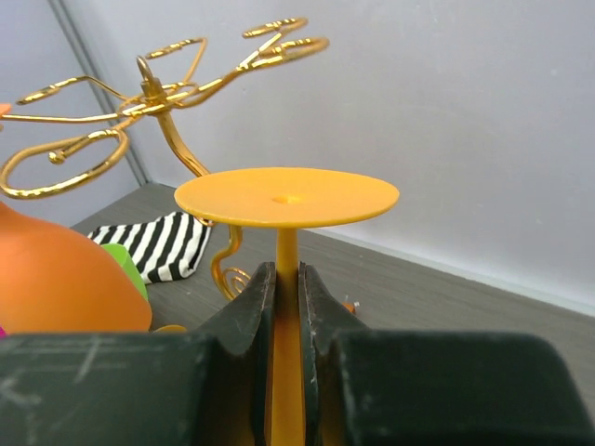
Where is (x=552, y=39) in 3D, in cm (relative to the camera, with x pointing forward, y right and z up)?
(31.9, 22.9, 16.6)

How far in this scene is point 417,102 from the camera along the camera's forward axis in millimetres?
424

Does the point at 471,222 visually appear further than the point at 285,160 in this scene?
No

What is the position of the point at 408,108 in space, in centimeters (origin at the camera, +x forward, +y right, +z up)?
(43.5, 13.9, 14.3)

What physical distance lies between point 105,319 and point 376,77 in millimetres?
387

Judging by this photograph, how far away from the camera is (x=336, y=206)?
11.4cm

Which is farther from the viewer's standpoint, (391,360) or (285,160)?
(285,160)

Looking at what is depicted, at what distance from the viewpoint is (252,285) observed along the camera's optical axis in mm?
114

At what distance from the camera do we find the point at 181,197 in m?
0.117

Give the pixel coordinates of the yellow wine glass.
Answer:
(286, 197)

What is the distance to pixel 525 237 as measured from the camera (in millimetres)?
430

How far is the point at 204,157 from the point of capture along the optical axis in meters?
0.775

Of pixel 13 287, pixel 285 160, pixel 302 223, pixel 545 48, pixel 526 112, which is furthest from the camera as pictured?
pixel 285 160

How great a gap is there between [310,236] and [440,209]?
220mm

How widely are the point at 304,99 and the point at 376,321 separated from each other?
0.323m

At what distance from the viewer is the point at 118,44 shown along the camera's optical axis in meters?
0.746

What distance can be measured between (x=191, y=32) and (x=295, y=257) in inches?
23.60

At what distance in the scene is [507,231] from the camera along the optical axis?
44.1 centimetres
